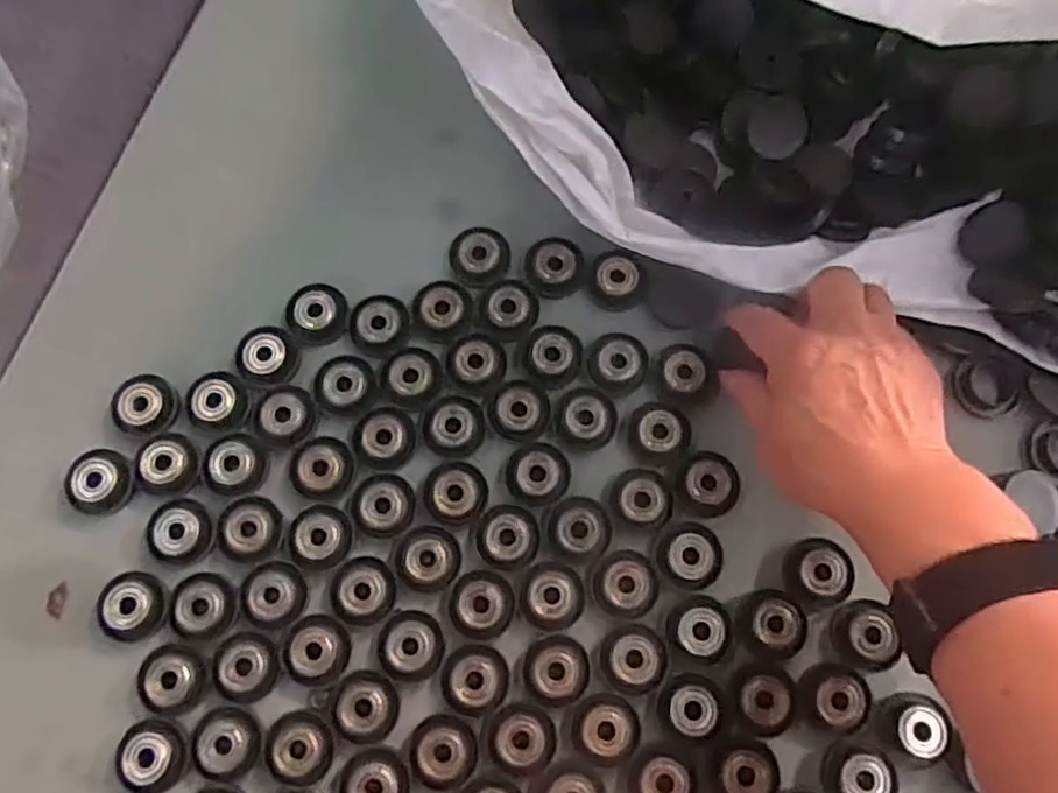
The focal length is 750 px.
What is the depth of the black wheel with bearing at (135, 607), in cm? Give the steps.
Endpoints: (130, 572), (130, 642)
Physical size: about 3.3 cm
Size in pixels = 642 - 572 = 70 px
Distance from the camera = focal length * physical size / size in pixels = 750 * 3.3 / 70 = 35.4 cm
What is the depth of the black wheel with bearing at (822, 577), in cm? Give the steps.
Endpoints: (782, 573), (855, 573)
Physical size: about 3.5 cm
Size in pixels = 855 - 782 = 73 px
Distance from the camera = focal length * physical size / size in pixels = 750 * 3.5 / 73 = 36.0 cm
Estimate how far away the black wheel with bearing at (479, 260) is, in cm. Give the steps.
Endpoints: (448, 256), (510, 256)
Physical size: about 3.3 cm
Size in pixels = 510 - 448 = 62 px
Distance from the camera = focal length * physical size / size in pixels = 750 * 3.3 / 62 = 39.9 cm
